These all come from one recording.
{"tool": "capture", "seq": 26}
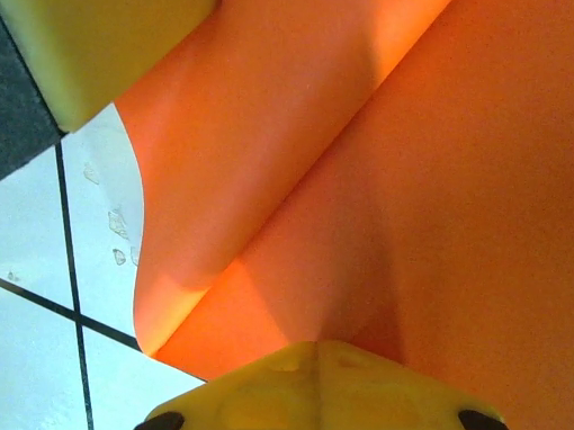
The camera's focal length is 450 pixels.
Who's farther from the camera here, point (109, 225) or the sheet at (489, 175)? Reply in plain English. My answer is point (109, 225).
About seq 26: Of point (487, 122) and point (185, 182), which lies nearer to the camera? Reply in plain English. Point (487, 122) is closest.
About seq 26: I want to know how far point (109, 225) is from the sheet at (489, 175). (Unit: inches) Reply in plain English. About 4.1 inches, straight-line.
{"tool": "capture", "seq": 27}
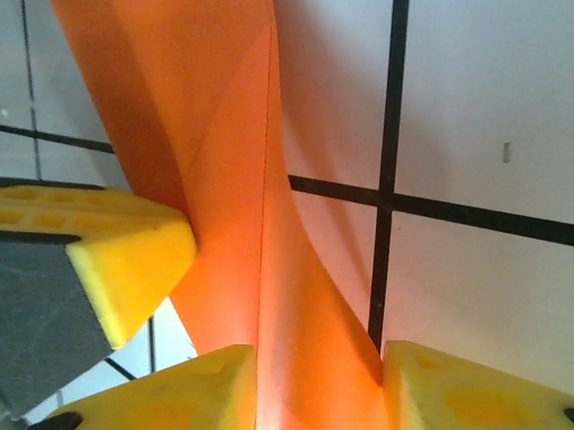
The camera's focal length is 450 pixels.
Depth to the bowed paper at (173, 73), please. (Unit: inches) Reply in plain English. Somewhere near 5.6 inches.
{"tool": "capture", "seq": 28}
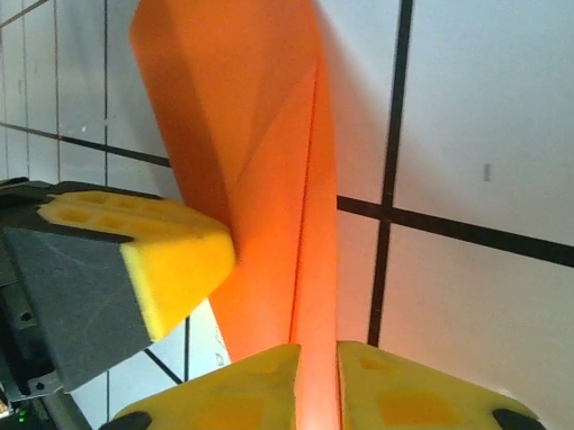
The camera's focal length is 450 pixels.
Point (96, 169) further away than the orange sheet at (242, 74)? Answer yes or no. yes
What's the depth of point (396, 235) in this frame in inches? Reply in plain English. Maybe 4.3 inches.
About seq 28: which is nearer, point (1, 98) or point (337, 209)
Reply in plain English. Point (337, 209), I think.
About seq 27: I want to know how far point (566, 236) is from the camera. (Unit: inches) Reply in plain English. Point (566, 236) sits about 3.0 inches away.
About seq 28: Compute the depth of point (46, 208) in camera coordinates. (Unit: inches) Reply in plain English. Close to 5.8 inches.
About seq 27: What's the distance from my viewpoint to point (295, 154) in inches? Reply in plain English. Maybe 4.6 inches.
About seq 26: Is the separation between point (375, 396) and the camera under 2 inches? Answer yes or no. no
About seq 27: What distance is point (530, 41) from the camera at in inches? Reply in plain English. 3.0 inches.
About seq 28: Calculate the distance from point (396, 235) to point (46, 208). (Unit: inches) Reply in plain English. Around 4.5 inches, point to point.
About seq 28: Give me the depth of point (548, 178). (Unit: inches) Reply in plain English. Around 3.2 inches.
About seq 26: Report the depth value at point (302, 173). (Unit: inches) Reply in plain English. 3.4 inches.
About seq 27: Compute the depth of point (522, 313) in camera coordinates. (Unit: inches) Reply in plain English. Depth: 3.3 inches.
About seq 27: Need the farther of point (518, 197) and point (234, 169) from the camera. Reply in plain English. Point (234, 169), I'd say.
